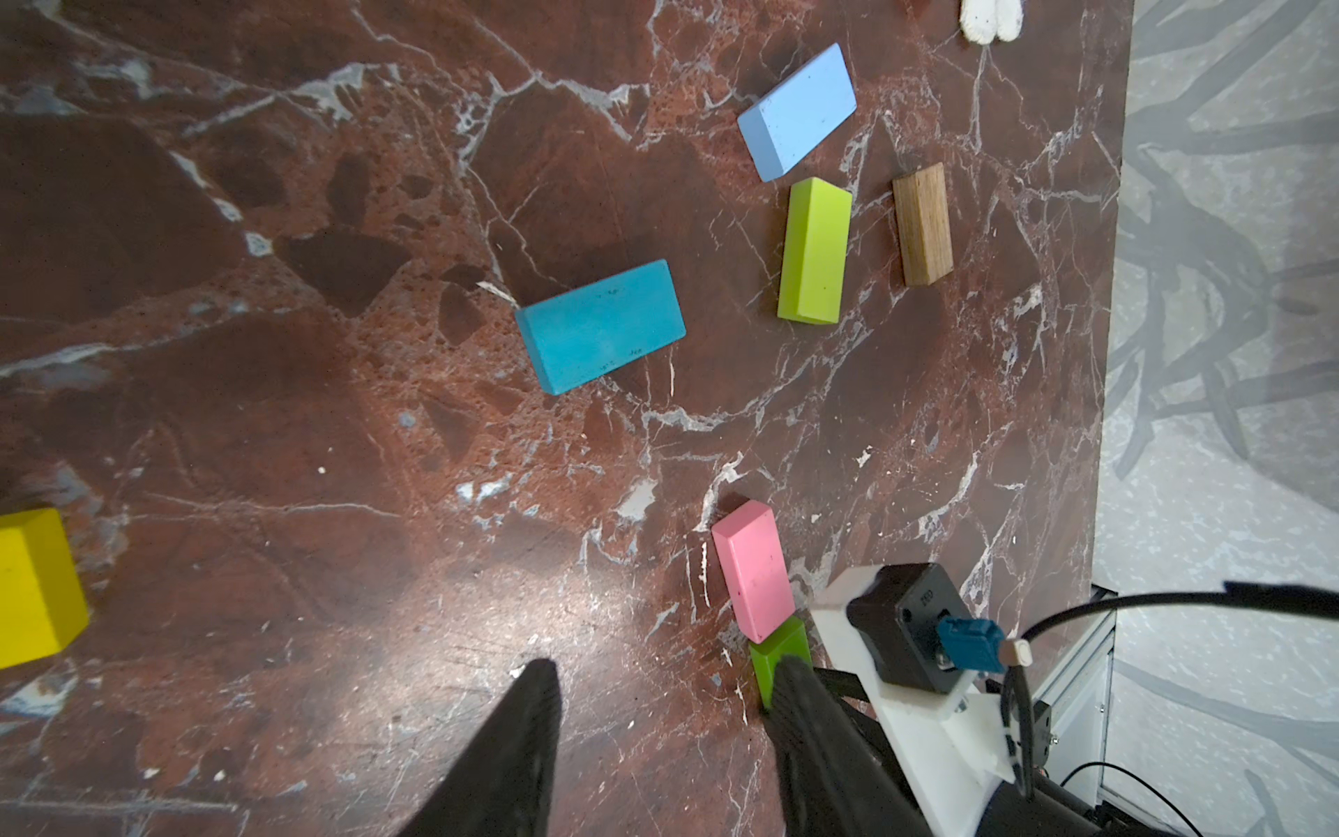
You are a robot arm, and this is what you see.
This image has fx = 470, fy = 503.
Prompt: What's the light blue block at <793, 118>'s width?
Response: 3.1 cm.

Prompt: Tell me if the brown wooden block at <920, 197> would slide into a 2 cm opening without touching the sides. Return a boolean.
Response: False

